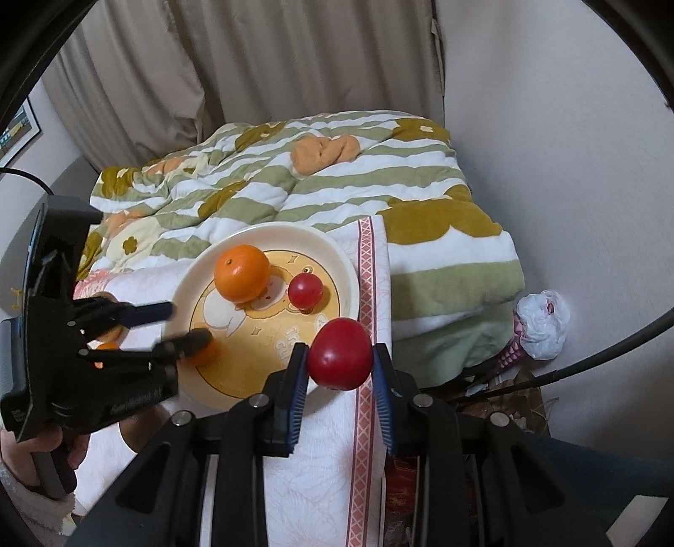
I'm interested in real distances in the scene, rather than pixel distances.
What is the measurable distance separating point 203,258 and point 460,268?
35.4cm

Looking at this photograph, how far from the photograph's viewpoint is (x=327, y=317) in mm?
232

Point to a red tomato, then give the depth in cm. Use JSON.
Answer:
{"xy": [339, 354], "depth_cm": 10.7}

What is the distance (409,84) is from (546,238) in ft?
3.290

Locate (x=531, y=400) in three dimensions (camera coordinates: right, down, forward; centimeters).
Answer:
(51.1, 30.0, 49.1)

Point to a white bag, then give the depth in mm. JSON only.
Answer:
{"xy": [544, 326], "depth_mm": 433}

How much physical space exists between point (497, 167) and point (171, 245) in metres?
1.020

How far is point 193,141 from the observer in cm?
110.0

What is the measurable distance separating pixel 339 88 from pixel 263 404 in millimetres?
1356

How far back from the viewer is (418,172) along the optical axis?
2.023ft

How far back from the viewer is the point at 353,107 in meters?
1.075

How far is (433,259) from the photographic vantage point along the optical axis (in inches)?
14.98

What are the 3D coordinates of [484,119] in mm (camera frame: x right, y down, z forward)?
(485, -558, 618)

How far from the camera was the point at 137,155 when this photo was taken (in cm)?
104.2

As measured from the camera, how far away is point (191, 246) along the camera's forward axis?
0.550m

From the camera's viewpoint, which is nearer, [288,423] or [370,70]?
[288,423]

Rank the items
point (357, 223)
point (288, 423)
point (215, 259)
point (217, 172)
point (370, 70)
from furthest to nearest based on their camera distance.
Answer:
point (370, 70) → point (217, 172) → point (357, 223) → point (215, 259) → point (288, 423)

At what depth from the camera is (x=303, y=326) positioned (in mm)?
231
